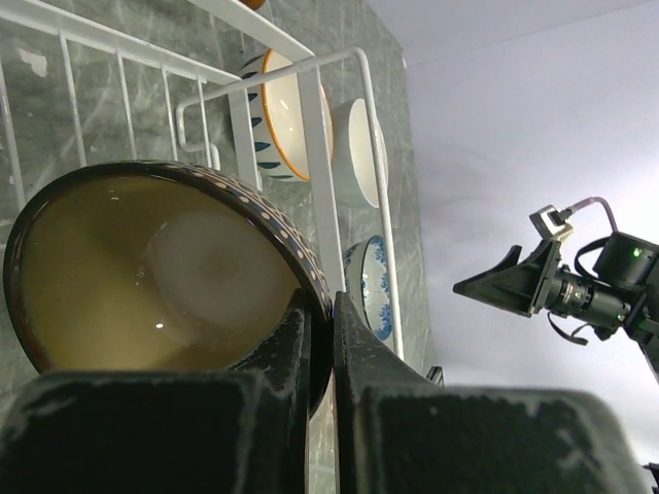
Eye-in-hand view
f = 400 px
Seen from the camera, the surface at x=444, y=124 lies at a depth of ninety-one centimetres.
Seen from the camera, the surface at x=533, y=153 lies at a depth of eighty-four centimetres.
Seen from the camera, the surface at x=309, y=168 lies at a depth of twenty-four centimetres.
